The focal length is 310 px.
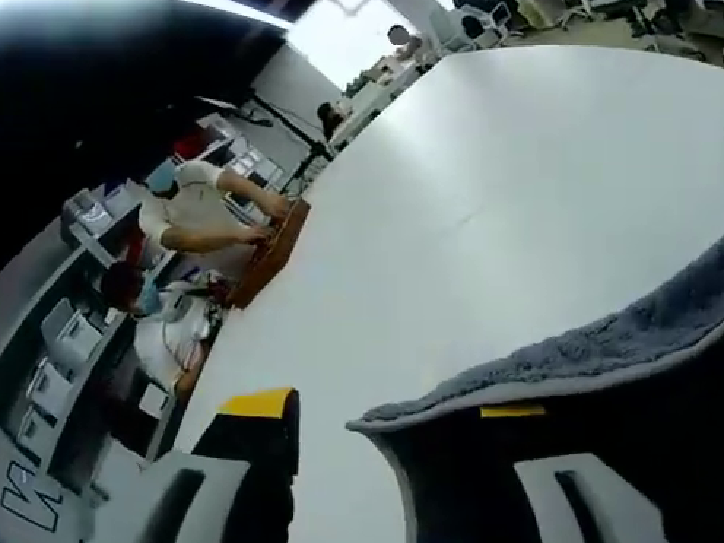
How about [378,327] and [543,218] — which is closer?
[543,218]

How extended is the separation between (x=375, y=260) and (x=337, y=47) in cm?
522.7

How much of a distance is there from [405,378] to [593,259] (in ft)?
0.503

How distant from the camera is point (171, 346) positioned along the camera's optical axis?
119.8cm

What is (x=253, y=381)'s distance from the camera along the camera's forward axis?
18.03 inches

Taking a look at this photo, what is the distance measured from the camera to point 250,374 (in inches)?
19.29

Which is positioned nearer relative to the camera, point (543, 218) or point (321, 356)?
point (543, 218)

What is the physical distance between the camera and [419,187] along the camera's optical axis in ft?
1.364

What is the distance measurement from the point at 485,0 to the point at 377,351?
183.81 inches

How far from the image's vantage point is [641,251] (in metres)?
0.117

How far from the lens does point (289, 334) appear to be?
0.457 meters

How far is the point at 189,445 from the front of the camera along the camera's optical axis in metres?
0.541

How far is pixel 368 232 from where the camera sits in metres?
0.460

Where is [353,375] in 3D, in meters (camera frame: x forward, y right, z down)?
(0.268, -0.008, 0.094)

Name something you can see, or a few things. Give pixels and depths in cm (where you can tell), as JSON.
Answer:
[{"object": "towel", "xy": [606, 343]}, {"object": "bare table", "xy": [489, 197], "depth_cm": 26.8}]

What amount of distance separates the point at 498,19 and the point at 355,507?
15.645 ft

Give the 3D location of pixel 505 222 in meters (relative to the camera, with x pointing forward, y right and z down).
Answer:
(0.231, 0.118, -0.039)

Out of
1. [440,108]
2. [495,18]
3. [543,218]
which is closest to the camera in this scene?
[543,218]
